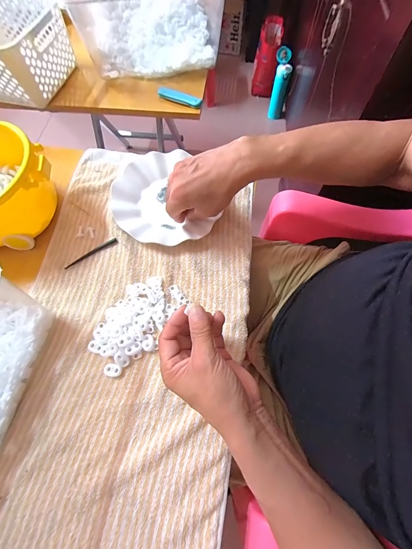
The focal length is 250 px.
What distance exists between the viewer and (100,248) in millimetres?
395

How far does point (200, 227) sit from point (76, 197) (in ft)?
0.74

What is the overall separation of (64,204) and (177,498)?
44.4 cm

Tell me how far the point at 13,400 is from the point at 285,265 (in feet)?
1.35

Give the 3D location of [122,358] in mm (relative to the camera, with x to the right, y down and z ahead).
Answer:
(-107, 108, 322)

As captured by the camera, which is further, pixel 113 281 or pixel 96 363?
pixel 113 281

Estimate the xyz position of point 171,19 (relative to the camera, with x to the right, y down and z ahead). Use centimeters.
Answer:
(-7.9, -59.3, 59.3)

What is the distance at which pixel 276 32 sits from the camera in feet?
3.80

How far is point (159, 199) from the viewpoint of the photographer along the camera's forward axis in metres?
0.43

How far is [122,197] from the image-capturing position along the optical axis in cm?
41.3

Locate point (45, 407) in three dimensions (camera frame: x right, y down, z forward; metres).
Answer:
(-0.196, 0.164, 0.307)

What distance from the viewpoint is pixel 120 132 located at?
3.625 ft

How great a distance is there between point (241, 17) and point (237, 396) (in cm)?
183.2

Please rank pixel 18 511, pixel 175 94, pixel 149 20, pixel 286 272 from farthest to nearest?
pixel 149 20 → pixel 175 94 → pixel 286 272 → pixel 18 511

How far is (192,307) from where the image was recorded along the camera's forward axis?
267mm

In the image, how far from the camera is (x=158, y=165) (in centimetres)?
44.6

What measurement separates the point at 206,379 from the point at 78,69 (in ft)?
2.49

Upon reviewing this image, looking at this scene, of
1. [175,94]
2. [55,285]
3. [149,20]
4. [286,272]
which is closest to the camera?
[55,285]

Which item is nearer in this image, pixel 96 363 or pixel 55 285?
pixel 96 363

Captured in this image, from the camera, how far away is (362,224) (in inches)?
16.66

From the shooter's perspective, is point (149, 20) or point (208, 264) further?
point (149, 20)

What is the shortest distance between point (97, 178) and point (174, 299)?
0.27 meters

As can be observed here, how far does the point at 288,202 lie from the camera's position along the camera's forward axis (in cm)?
43.4
